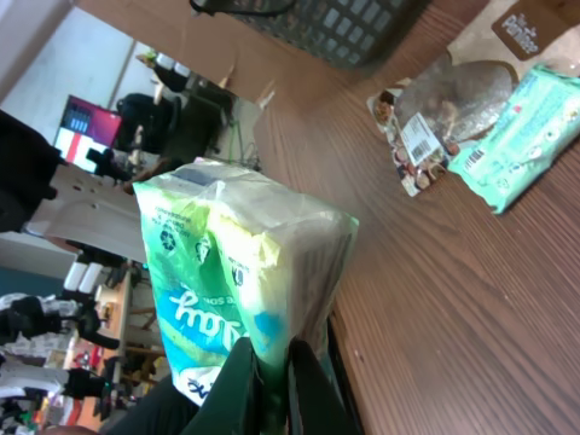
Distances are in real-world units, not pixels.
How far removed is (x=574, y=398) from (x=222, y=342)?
294mm

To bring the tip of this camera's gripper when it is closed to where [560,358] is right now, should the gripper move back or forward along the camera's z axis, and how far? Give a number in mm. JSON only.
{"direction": "forward", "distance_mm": 197}

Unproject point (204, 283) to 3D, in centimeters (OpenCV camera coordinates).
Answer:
(-2.2, 1.7, 10.1)

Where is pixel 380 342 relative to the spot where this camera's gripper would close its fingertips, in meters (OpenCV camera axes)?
(0.101, 0.104, 0.341)

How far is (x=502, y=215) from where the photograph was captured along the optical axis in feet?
1.201

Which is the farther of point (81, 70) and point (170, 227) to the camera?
point (81, 70)

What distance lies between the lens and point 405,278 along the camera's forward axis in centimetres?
43.7

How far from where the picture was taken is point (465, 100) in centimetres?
41.5

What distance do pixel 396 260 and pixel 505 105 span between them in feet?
0.638

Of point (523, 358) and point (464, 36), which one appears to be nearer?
point (523, 358)

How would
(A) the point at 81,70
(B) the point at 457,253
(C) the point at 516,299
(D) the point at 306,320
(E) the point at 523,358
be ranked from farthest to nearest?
1. (A) the point at 81,70
2. (B) the point at 457,253
3. (C) the point at 516,299
4. (E) the point at 523,358
5. (D) the point at 306,320

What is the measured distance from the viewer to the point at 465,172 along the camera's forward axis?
0.401 metres

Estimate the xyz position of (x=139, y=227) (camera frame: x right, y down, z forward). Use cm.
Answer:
(-16.0, 1.1, 41.4)

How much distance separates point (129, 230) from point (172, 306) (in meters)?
0.328

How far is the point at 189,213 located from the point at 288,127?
754mm

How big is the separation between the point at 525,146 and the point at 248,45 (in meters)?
0.729

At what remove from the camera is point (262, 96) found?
1.003 meters

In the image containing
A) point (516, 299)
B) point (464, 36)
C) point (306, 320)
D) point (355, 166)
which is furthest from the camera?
point (355, 166)

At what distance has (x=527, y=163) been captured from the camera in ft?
1.122

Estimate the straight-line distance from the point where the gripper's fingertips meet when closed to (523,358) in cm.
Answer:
29.6

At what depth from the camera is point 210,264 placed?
9.8 cm

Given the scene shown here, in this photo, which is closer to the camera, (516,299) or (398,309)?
(516,299)

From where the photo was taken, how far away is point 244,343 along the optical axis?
0.086 meters

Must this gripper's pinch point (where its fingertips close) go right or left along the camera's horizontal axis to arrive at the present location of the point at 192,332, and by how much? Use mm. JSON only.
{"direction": "left", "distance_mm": 25}

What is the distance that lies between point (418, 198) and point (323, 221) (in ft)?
1.298

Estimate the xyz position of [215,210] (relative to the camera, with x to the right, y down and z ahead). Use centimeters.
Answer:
(-1.8, -0.2, 9.3)

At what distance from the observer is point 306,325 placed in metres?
0.089
